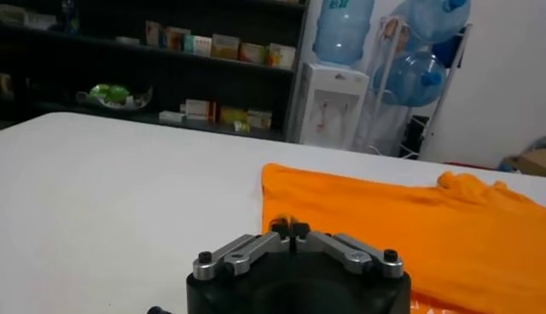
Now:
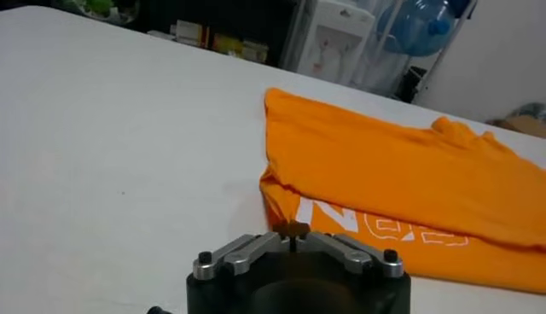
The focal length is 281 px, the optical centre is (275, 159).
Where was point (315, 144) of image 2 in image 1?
[314, 221]
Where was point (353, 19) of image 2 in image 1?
[348, 80]
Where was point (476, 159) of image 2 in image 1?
[491, 215]
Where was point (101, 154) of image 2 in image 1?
[92, 261]
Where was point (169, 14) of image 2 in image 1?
[179, 94]
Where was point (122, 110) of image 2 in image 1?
[119, 207]
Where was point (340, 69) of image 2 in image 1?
[343, 127]
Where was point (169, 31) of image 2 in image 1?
[179, 110]
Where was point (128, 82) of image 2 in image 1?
[128, 176]
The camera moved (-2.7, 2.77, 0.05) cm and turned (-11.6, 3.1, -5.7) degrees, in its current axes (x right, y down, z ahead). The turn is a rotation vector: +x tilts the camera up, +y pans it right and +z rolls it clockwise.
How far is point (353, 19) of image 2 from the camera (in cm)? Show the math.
In image 1: (348, 80)
Lens distortion: small
With the camera's turn undone = (348, 80) rotated by (11.6, -3.1, 5.7) degrees = (348, 23)
Disparity in x = 348 - 353 = -5 px, too small to triangulate
Estimated depth ≈ 130.0 cm
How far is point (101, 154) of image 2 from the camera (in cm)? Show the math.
In image 1: (92, 261)
Lens distortion: small
With the camera's turn undone = (92, 261) rotated by (11.6, -3.1, 5.7) degrees = (72, 184)
Disparity in y = 184 - 154 = 30 px
Pixels from centre = 184 - 159 = 25 px
Depth = (focal length × move down - pixels from centre × move ahead) / disparity = (281 × 2.77 - 25 × 0.05) / 30 = (778.37 - 1.25) / 30 = 777.12 / 30 = 25.9 cm
